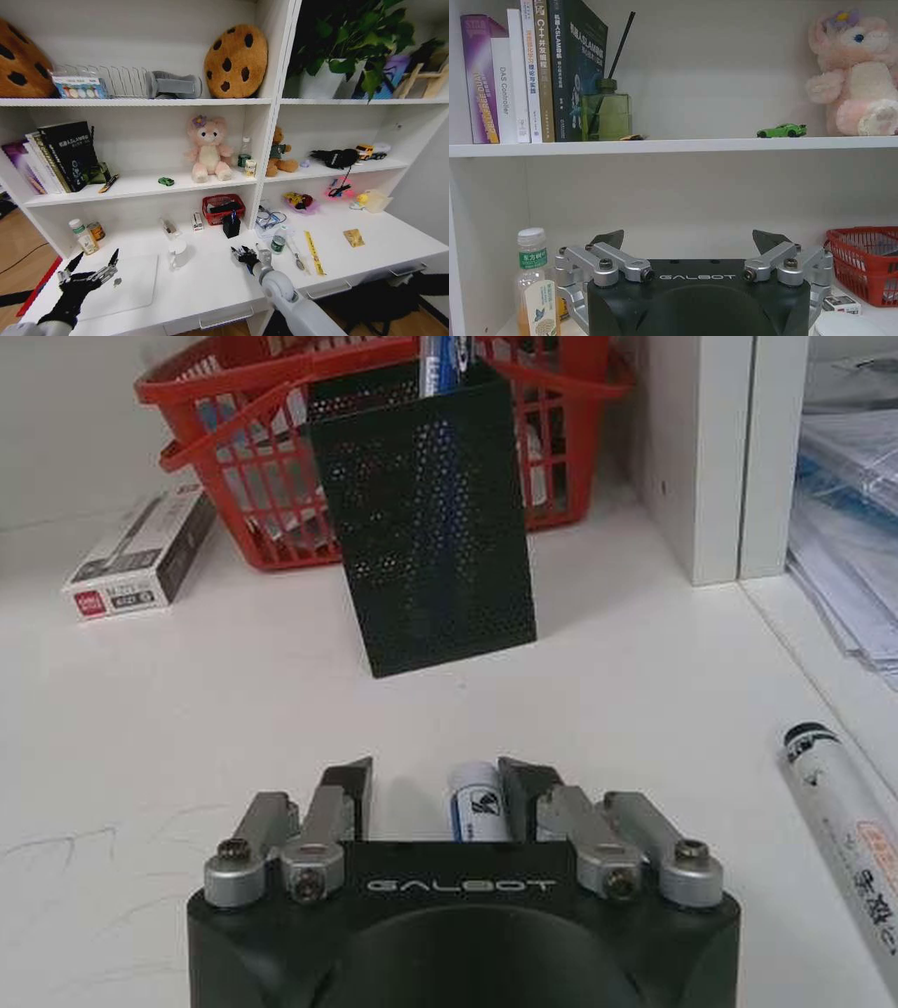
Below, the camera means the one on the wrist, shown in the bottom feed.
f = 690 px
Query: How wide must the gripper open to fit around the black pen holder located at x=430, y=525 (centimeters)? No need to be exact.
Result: 7
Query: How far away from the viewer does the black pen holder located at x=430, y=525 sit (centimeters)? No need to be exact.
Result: 26
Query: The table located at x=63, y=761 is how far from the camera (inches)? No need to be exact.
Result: 11
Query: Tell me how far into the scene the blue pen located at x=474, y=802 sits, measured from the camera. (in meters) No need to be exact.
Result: 0.20
